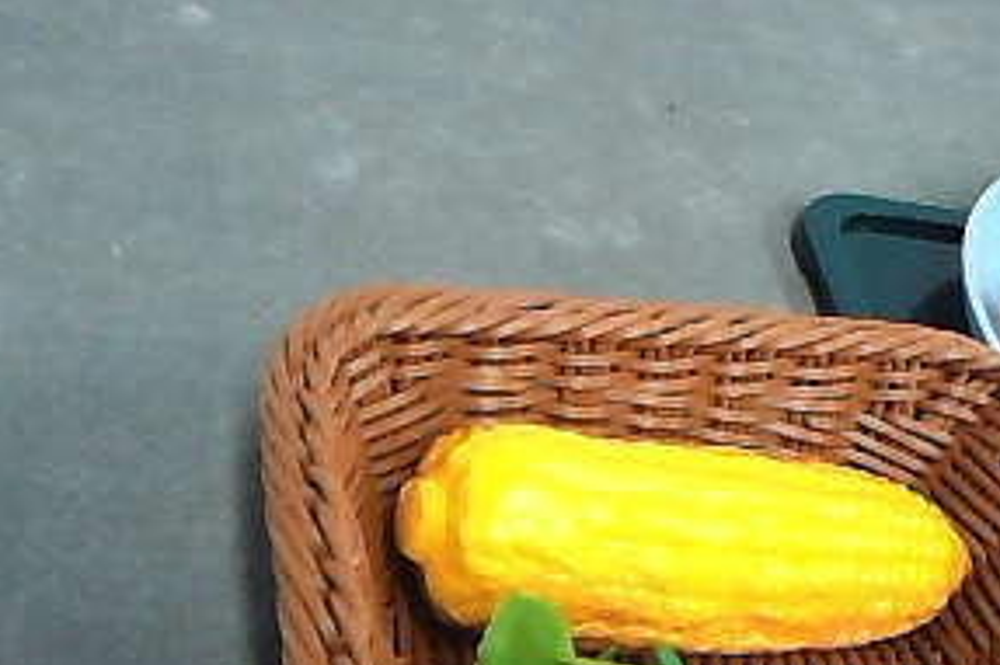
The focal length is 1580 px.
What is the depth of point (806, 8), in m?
0.638
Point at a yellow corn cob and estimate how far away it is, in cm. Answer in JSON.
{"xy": [670, 544], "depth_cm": 32.8}
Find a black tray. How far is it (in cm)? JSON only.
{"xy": [872, 255], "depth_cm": 52.2}
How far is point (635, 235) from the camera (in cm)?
49.6
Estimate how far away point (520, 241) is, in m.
0.477
